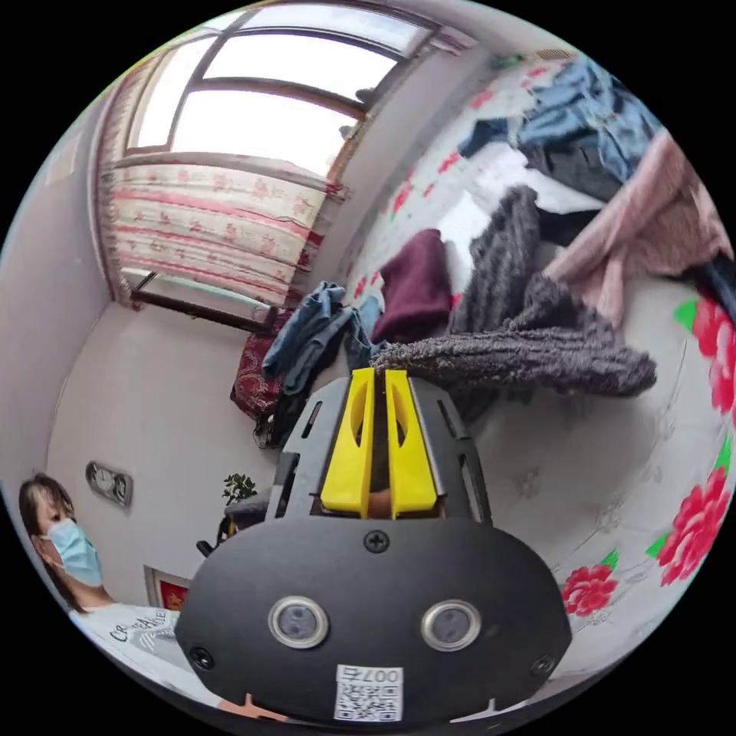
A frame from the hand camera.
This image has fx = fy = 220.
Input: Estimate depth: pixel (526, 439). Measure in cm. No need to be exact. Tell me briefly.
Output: In this image, the depth of pixel (526, 439) is roughly 25 cm.
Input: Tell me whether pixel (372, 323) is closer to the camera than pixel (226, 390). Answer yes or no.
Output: yes
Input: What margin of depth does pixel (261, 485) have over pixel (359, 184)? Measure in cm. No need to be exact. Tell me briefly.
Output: The range offset of pixel (261, 485) beyond pixel (359, 184) is 57 cm.
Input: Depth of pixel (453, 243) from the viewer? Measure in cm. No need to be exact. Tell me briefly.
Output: Seen from the camera, pixel (453, 243) lies at a depth of 47 cm.
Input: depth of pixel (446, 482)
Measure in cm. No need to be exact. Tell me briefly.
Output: The camera is separated from pixel (446, 482) by 6 cm.
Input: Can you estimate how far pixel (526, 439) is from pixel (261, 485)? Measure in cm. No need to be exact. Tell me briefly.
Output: Pixel (261, 485) and pixel (526, 439) sit about 194 cm from each other.
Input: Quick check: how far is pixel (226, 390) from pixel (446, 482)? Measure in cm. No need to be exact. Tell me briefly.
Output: Straight-line distance, pixel (226, 390) to pixel (446, 482): 215 cm.
